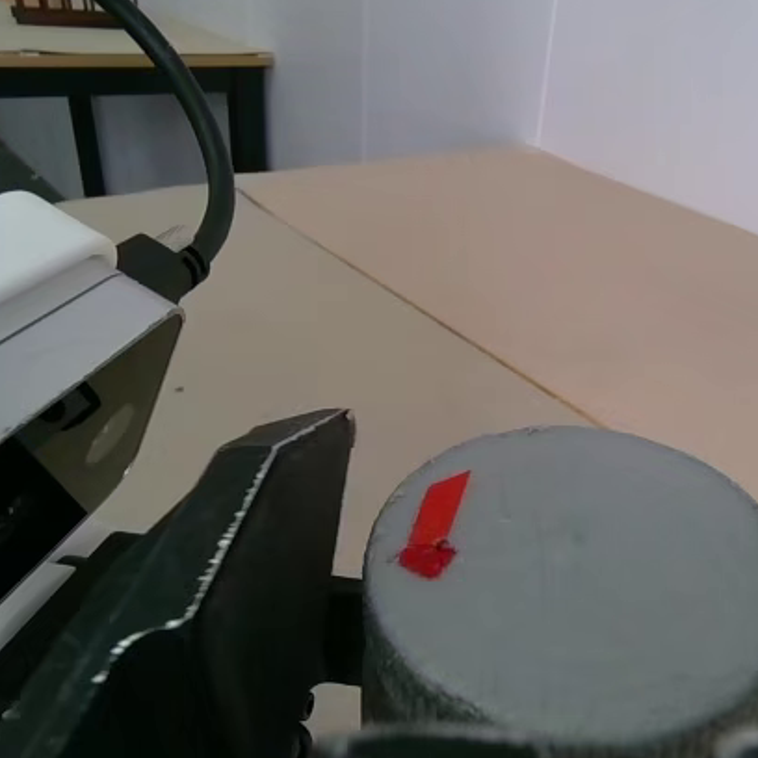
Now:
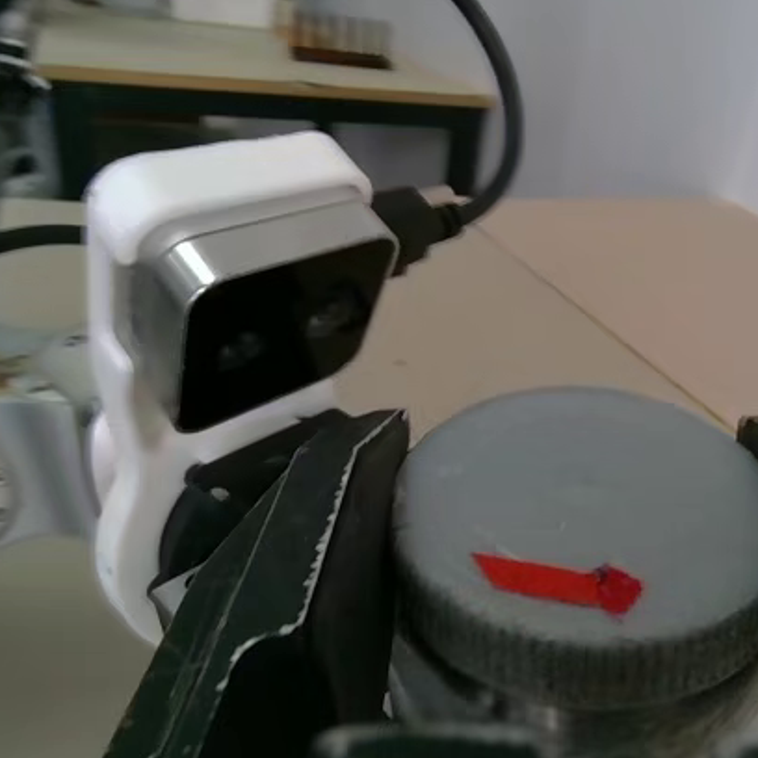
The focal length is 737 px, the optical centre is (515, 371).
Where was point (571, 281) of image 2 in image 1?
[377, 258]
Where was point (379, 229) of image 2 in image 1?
moved
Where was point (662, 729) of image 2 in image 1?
on the gripper
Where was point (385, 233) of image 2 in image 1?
moved
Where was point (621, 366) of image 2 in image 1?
[443, 351]
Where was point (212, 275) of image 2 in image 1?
moved
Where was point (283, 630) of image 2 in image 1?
on the gripper
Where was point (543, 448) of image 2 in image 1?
moved
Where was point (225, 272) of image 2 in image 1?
moved
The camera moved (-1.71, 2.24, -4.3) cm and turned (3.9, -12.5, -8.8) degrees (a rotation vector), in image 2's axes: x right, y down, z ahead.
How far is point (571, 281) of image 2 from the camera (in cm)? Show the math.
In image 1: (377, 258)
Lens distortion: small
Without the rotation = (377, 258) rotated by (-3.9, 12.5, 8.8) degrees = (554, 303)
Shift in y = 303 - 281 = 22 px
Pixels from centre = 303 - 371 = -68 px
Depth = (focal length * move down - pixels from centre * move ahead) / shift = (737 * 2.24 - (-68) * (-4.3)) / 22 = (1650.88 - 292.4) / 22 = 1358.48 / 22 = 61.7 cm
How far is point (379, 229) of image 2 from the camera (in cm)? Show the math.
In image 1: it moved, so can't triangulate
Depth ~ 13.1 cm
